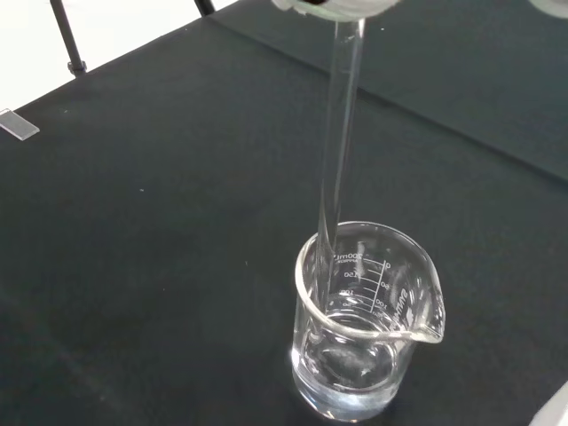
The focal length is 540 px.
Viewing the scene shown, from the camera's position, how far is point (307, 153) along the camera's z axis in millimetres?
463

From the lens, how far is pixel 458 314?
0.356m

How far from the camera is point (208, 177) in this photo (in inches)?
17.24

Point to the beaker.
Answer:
[366, 320]

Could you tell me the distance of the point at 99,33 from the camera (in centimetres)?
122.3

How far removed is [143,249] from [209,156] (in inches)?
4.28

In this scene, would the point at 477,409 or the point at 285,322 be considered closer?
the point at 477,409

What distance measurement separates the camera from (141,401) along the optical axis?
0.308 m

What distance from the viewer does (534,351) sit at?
1.114 feet

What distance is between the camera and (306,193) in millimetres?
429

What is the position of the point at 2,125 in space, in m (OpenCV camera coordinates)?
(-0.246, -0.076, 0.473)

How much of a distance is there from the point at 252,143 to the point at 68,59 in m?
0.848

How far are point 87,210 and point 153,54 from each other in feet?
0.733

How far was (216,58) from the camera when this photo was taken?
56.2 cm

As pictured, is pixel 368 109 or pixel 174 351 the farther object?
pixel 368 109

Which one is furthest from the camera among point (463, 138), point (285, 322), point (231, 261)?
point (463, 138)

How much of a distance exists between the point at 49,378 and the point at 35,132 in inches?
9.35

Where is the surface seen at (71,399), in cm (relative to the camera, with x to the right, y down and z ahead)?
(-12.1, 10.5, 30.7)

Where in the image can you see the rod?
[338,141]
